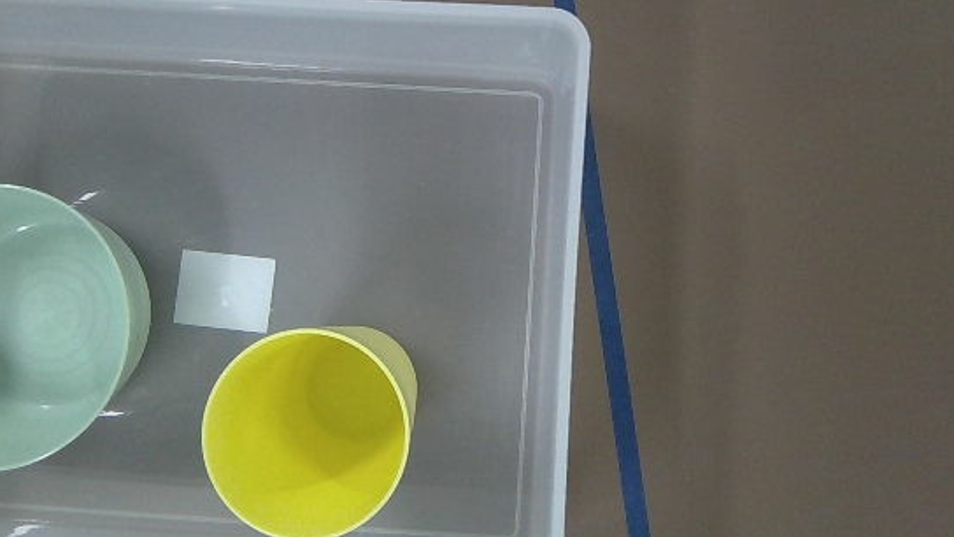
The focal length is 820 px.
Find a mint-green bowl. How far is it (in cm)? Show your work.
Position in the image: (58, 299)
Endpoints: (57, 200), (57, 450)
Apparent span = 450 - 200 = 250 px
Actual span: about 11.5 cm
Distance from the camera = focal length * actual span / apparent span = 820 * 11.5 / 250 = 37.7 cm
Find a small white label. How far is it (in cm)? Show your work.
Position in the image: (221, 286)
Endpoints: (179, 285), (271, 296)
Apparent span = sqrt((271 - 179)^2 + (296 - 285)^2) = 93 px
Actual span: about 4.5 cm
Distance from the camera = focal length * actual span / apparent span = 820 * 4.5 / 93 = 39.7 cm
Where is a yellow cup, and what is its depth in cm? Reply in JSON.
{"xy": [311, 409], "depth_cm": 37.7}
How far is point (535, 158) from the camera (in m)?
0.391
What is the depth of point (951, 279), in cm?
38.4
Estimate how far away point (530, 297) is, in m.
0.386
